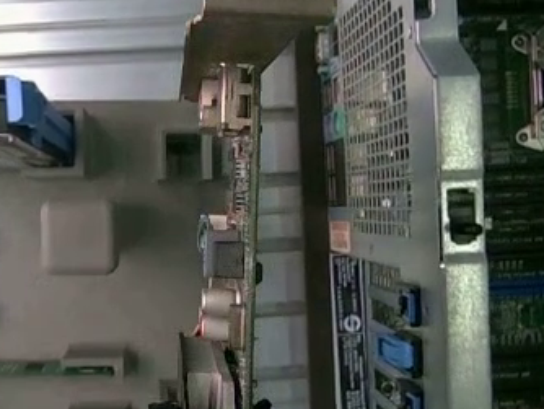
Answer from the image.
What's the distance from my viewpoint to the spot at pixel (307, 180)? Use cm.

38.5

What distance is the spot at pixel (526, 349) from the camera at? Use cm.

40.4

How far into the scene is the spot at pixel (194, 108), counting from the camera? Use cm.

38.7

